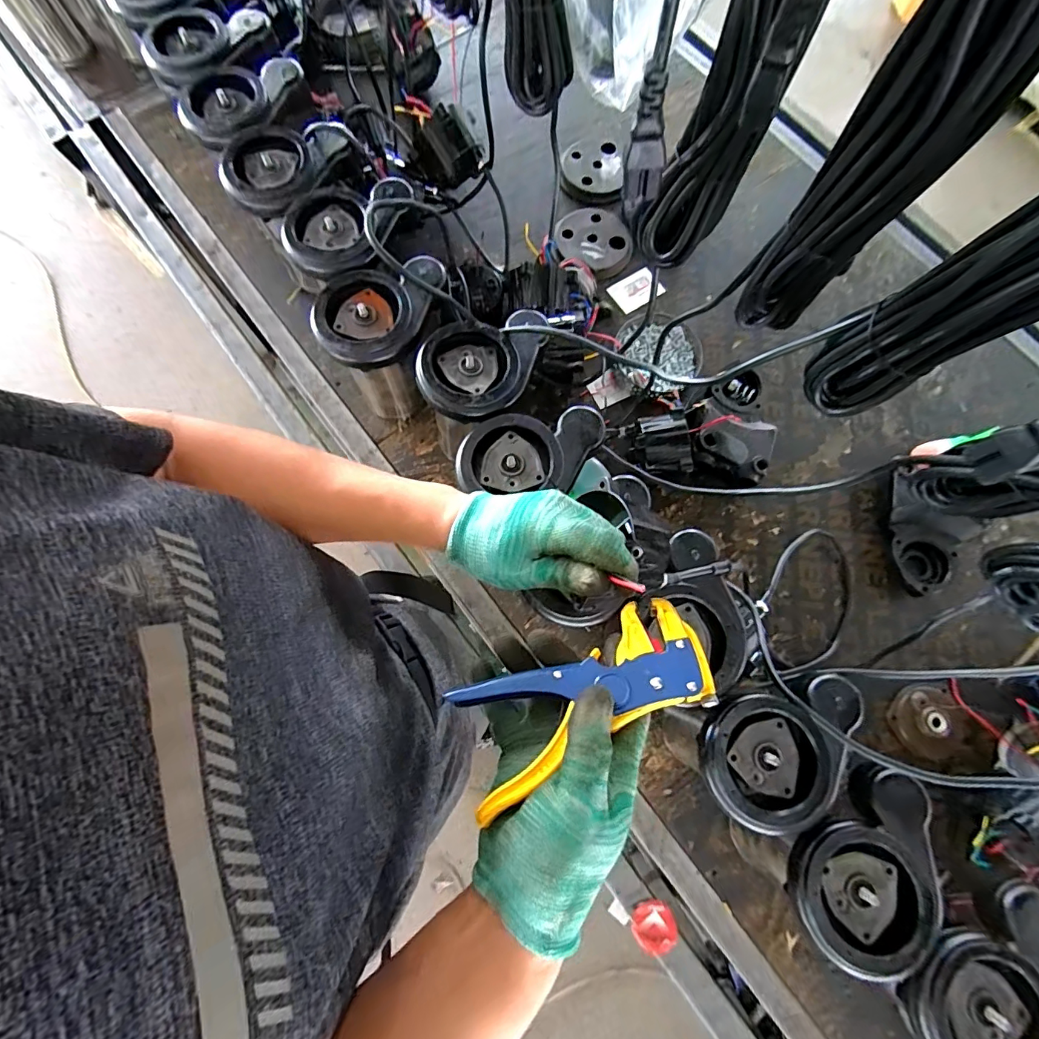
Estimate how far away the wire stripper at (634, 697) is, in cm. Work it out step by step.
Endpoints: (475, 811), (715, 690)
Physical size ≈ 17.3 cm
Apparent size = √((715 - 475)² + (811 - 690)²) = 269 px
Focal length ≈ 470 px
Depth = focal length · physical size / apparent size = 470 · 17.3 / 269 = 30.2 cm
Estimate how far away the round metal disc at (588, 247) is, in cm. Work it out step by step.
Endpoints: (554, 241), (632, 241)
Physical size ≈ 13.0 cm
Apparent size = 632 - 554 = 78 px
Depth = focal length · physical size / apparent size = 470 · 13.0 / 78 = 78.3 cm
